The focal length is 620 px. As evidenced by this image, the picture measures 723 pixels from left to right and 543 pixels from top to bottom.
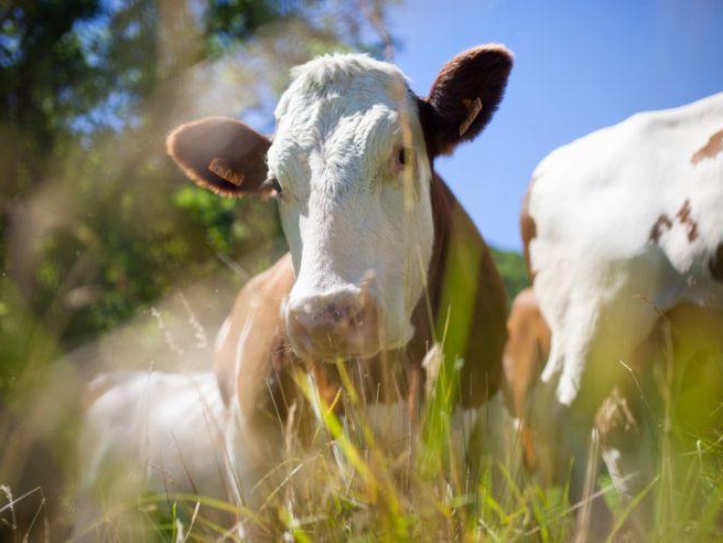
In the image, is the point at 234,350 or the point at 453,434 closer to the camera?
the point at 453,434

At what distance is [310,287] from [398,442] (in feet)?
1.91

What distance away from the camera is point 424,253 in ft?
8.44

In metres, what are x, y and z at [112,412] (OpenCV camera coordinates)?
(-1.74, 0.99, 4.39)

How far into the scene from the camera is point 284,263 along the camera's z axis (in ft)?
10.7

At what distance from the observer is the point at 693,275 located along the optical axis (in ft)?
8.24

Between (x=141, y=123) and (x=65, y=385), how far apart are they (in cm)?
370

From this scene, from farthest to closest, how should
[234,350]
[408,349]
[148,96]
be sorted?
[148,96], [234,350], [408,349]

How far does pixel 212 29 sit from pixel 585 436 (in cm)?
822

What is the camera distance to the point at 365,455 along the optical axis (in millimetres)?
1754

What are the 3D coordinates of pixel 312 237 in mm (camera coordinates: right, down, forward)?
(-169, -116, 2152)

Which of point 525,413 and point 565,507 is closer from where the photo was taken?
point 565,507

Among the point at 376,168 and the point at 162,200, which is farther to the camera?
the point at 162,200

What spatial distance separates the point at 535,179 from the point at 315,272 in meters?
1.88

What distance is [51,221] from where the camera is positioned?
647cm

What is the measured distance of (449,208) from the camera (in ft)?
9.77

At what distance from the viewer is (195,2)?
8450 millimetres

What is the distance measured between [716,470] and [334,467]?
1.23 m

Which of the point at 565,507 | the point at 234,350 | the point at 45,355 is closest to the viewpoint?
the point at 565,507

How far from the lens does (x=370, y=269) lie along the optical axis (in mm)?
1926

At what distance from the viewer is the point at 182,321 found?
23.9 ft

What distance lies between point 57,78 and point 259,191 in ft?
17.7

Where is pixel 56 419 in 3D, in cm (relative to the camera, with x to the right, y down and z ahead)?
(-228, 111, 469)
